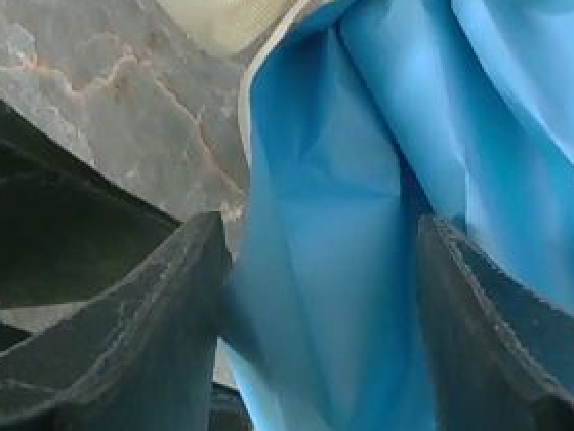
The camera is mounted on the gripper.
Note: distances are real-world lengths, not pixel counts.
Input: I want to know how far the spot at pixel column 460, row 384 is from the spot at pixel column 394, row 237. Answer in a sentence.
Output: The spot at pixel column 394, row 237 lies at a distance from the spot at pixel column 460, row 384 of about 0.065 metres.
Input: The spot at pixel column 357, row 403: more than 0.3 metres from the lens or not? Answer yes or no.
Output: No.
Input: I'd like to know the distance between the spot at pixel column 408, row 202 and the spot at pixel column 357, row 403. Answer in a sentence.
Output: The estimated distance from the spot at pixel column 357, row 403 to the spot at pixel column 408, row 202 is 0.043 metres.
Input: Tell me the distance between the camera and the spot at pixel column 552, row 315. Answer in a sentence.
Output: The spot at pixel column 552, row 315 sits 0.097 metres from the camera.
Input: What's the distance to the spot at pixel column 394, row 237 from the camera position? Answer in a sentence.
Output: The camera is separated from the spot at pixel column 394, row 237 by 0.170 metres.
